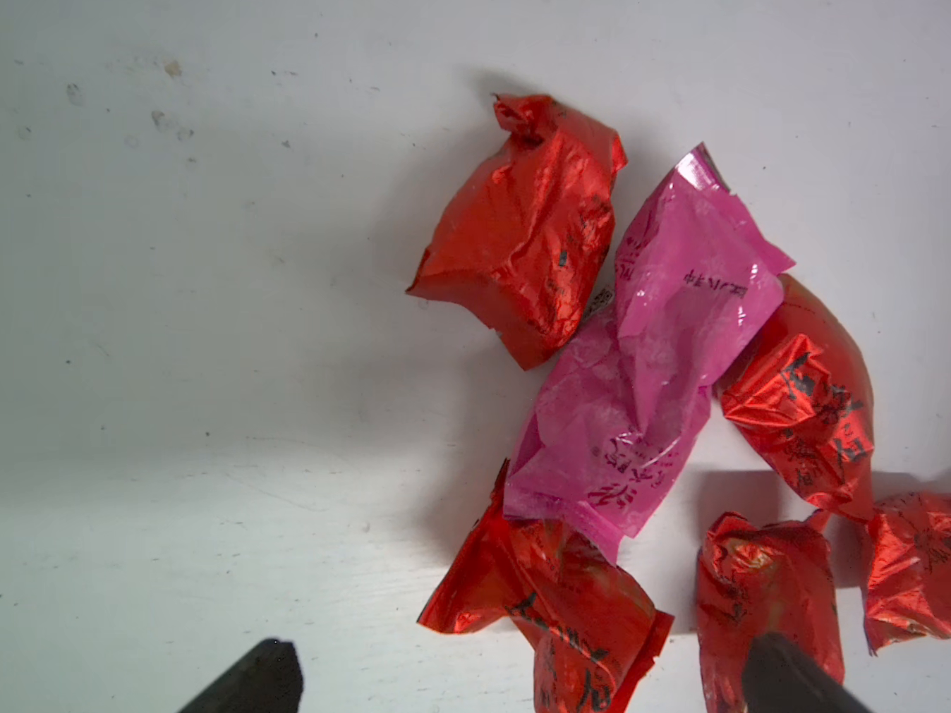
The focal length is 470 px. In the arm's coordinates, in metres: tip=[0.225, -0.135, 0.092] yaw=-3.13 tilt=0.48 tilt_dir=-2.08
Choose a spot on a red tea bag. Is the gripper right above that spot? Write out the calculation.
Red tea bag: at (530, 573)
Where the gripper would land: (484, 551)
Gap right in the image ~ 0.013 m
Gap up in the image ~ -0.005 m
Image right, in the arm's axes = (cos(yaw), sin(yaw)) = (cos(-3.13), sin(-3.13)) = (-1.000, -0.012)
Image up, in the arm's axes = (-sin(yaw), cos(yaw)) = (0.012, -1.000)
Move = gap right * image right + gap up * image up = 0.013 * (-1.000, -0.012) + (-0.005) * (0.012, -1.000) = (-0.013, 0.005) m
New position = tip + move = (0.225, -0.135) + (-0.013, 0.005) = (0.212, -0.130) m
Length of the move = sqrt((-0.013)**2 + 0.005**2) = 0.014 m
Lined up (within 0.02 m)? 0.014 < 0.02, so yes
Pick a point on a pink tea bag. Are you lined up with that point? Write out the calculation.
Pink tea bag: at (625, 403)
Where the gripper would land: (484, 551)
Gap right in the image ~ 0.045 m
Gap up in the image ~ 0.043 m
Image right, in the arm's axes = (cos(yaw), sin(yaw)) = (cos(-3.13), sin(-3.13)) = (-1.000, -0.012)
Image up, in the arm's axes = (-sin(yaw), cos(yaw)) = (0.012, -1.000)
Move = gap right * image right + gap up * image up = 0.045 * (-1.000, -0.012) + 0.043 * (0.012, -1.000) = (-0.044, -0.044) m
New position = tip + move = (0.225, -0.135) + (-0.044, -0.044) = (0.181, -0.179) m
Length of the move = sqrt((-0.044)**2 + (-0.044)**2) = 0.062 m
Lined up (within 0.02 m)? 0.062 >= 0.02, so no
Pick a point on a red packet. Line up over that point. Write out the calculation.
Red packet: at (512, 261)
Where the gripper would land: (484, 551)
Gap right in the image ~ 0.009 m
Gap up in the image ~ 0.083 m
Image right, in the arm's axes = (cos(yaw), sin(yaw)) = (cos(-3.13), sin(-3.13)) = (-1.000, -0.012)
Image up, in the arm's axes = (-sin(yaw), cos(yaw)) = (0.012, -1.000)
Move = gap right * image right + gap up * image up = 0.009 * (-1.000, -0.012) + 0.083 * (0.012, -1.000) = (-0.008, -0.083) m
New position = tip + move = (0.225, -0.135) + (-0.008, -0.083) = (0.217, -0.218) m
Length of the move = sqrt((-0.008)**2 + (-0.083)**2) = 0.083 m
Lined up to begin with (within 0.02 m)? 0.083 >= 0.02, so no
